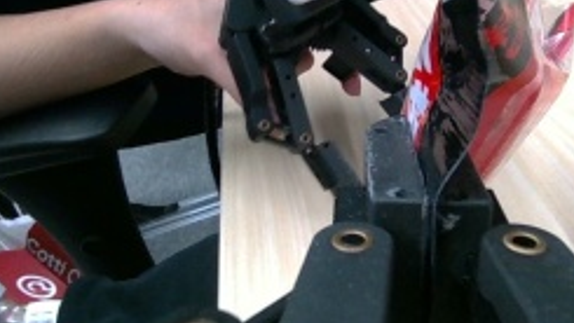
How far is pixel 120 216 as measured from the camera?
48.2 cm

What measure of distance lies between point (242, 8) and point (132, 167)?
137.6 centimetres

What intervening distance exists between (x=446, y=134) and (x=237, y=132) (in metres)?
0.339

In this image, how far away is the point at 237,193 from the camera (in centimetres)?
36.5

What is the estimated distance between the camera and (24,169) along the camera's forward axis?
406 mm

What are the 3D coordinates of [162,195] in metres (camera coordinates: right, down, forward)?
(-0.322, 0.087, 1.424)

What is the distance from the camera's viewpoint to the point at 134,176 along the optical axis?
5.024 ft

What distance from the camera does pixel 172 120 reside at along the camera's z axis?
4.445 ft

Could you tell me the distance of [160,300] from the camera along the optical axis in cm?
36.1

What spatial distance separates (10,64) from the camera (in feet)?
1.201

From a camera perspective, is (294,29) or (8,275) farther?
(8,275)

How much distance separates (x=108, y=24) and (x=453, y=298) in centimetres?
31.3

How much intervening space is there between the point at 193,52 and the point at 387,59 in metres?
0.113

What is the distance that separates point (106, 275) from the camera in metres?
0.508

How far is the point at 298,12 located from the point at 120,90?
197 mm

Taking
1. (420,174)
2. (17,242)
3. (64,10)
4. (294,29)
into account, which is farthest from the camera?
(17,242)

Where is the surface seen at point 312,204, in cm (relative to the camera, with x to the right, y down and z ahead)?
(1.7, 2.7, 32.8)

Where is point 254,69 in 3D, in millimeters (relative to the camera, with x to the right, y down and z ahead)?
(-16, -47, 259)

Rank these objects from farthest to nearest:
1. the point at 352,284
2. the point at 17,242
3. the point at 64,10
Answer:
the point at 17,242, the point at 64,10, the point at 352,284

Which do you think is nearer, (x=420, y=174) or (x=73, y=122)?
(x=420, y=174)

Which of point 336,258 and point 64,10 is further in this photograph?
point 64,10

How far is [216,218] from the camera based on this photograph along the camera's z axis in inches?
52.30
